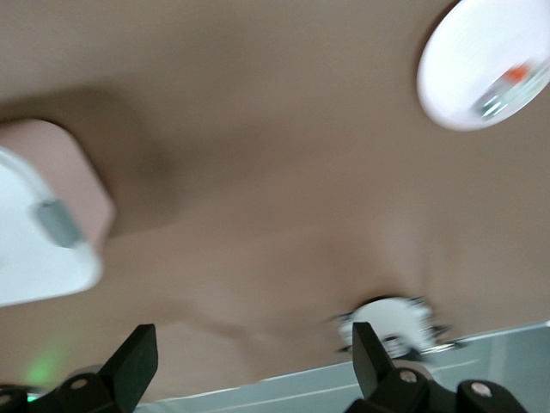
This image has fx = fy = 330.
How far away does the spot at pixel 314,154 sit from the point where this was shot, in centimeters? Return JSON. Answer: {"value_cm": 52.5}
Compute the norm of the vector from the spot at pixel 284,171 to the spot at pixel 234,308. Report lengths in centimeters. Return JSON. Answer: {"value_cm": 35.6}
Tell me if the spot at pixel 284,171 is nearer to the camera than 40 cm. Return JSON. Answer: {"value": false}
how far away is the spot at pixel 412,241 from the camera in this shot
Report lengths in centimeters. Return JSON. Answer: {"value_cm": 63.5}
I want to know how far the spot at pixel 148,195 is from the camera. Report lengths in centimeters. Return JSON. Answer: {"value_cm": 56.1}
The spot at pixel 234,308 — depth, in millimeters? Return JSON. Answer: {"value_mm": 733}
